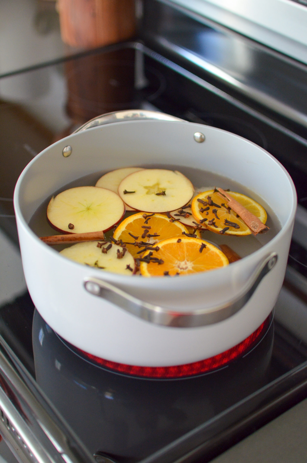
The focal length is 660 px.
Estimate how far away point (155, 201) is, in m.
0.726
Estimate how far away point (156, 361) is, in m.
0.537
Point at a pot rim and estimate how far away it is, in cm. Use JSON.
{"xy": [152, 281], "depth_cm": 48.1}
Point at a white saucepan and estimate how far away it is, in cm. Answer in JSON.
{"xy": [153, 300], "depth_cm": 50.0}
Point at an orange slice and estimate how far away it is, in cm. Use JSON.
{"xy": [183, 258], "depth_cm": 60.6}
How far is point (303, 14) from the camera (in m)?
0.766
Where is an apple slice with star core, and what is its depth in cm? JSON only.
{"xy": [85, 209], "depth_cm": 69.8}
